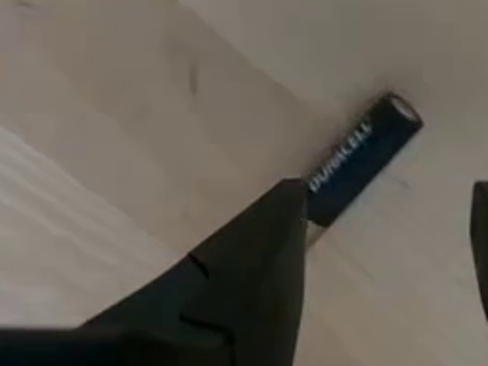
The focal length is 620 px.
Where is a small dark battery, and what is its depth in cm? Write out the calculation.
Location: (360, 152)
Edge pixels: (338, 142), (376, 177)
Apparent size = sqrt((376 - 338)^2 + (177 - 142)^2) = 52 px
Real size: about 1.1 cm
Distance = focal length * real size / apparent size = 620 * 1.1 / 52 = 13.1 cm
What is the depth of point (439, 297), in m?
0.147
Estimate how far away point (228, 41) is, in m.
0.127
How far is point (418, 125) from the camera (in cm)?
12.8
